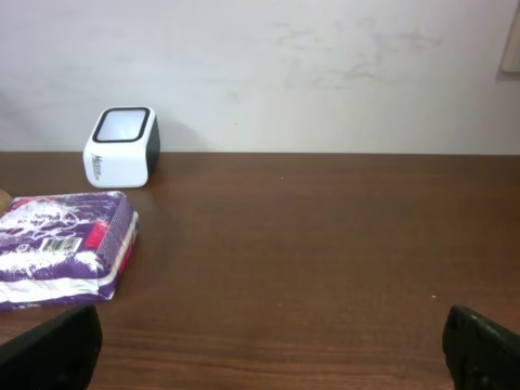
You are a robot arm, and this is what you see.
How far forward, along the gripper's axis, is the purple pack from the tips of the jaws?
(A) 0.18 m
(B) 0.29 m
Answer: (A)
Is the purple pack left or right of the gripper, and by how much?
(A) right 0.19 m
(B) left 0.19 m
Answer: (B)
